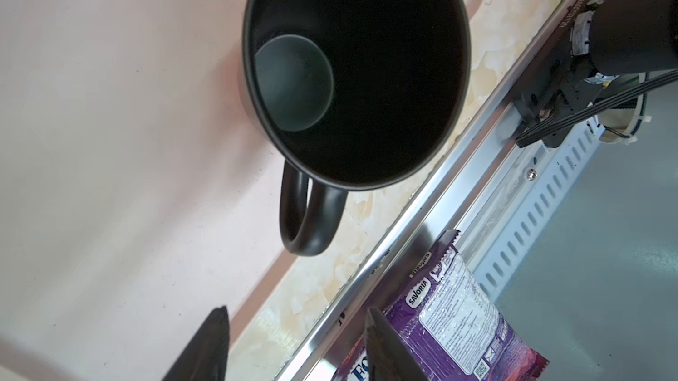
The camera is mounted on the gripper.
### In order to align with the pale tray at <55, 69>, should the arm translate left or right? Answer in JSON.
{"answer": "left"}

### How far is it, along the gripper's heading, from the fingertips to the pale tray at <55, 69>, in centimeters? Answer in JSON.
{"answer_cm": 9.9}

